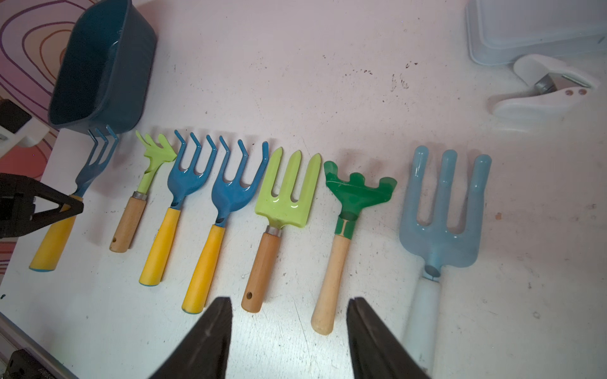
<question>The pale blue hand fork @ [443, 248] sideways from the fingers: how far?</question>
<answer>Roughly 139 millimetres to the right for the pale blue hand fork @ [443, 248].</answer>
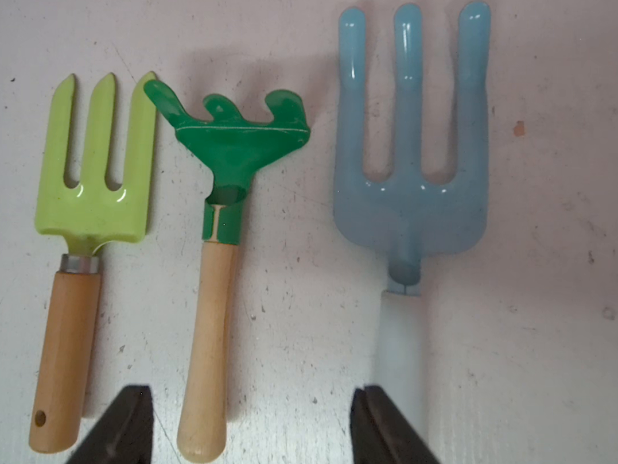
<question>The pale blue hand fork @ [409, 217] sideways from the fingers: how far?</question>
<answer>Roughly 64 millimetres to the right for the pale blue hand fork @ [409, 217].</answer>
